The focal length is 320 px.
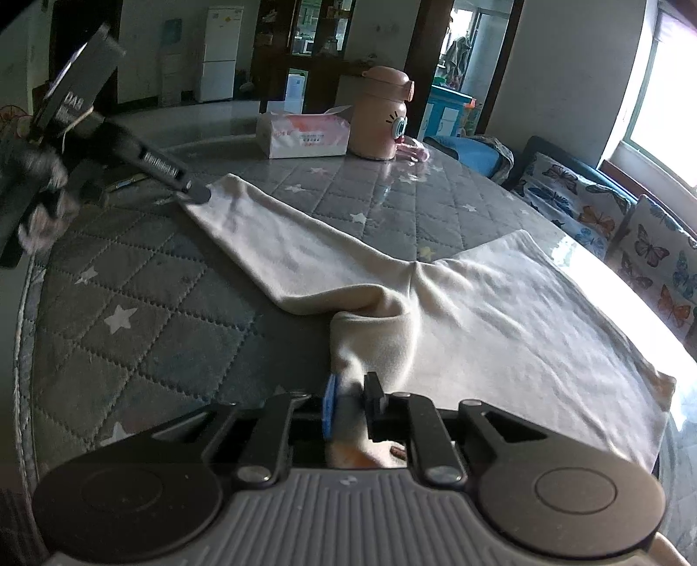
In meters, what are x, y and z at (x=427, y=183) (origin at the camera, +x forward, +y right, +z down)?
(0.449, 0.116, -0.177)

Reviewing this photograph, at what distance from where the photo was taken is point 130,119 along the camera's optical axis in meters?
2.871

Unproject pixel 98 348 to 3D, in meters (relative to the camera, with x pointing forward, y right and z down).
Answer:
(0.162, -0.161, 0.029)

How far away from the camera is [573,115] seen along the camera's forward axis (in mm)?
1302

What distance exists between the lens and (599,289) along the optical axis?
34.6 cm

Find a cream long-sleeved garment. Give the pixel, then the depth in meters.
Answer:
[501, 314], 0.259 meters

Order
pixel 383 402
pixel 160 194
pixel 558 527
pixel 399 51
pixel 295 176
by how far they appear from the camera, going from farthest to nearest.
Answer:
pixel 399 51
pixel 295 176
pixel 160 194
pixel 383 402
pixel 558 527

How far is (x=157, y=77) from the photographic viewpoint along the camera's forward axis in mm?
2998

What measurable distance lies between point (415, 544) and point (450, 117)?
3771mm

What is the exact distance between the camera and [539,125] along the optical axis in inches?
58.87

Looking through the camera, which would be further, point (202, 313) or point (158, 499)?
point (202, 313)

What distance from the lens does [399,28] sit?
6.332 feet

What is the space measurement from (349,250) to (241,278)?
0.090 metres

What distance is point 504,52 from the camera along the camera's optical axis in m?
1.443

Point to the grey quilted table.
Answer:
(144, 305)

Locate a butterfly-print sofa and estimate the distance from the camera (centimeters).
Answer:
(610, 218), 118.9 centimeters

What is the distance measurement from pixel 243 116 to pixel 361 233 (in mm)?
3638

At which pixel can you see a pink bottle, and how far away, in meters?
(384, 118), 0.432 meters

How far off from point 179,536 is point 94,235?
0.314 meters

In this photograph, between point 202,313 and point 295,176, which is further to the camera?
point 295,176

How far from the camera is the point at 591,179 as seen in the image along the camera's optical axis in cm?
128.7
